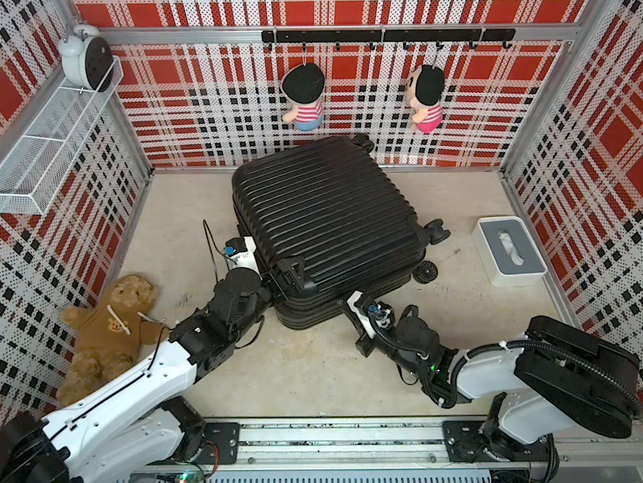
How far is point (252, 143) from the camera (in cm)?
122.5
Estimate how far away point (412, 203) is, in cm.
88.5
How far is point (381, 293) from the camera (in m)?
0.901
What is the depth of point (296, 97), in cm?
97.2
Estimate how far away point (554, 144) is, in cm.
105.5
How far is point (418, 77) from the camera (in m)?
0.955
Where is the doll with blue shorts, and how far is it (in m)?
(301, 83), 0.939 m
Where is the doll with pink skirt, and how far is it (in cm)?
(427, 85), 97.6 cm
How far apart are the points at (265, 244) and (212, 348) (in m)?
0.288
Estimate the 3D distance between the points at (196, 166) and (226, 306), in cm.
80.8
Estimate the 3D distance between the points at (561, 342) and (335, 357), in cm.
49.2
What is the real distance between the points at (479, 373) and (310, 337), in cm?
41.1
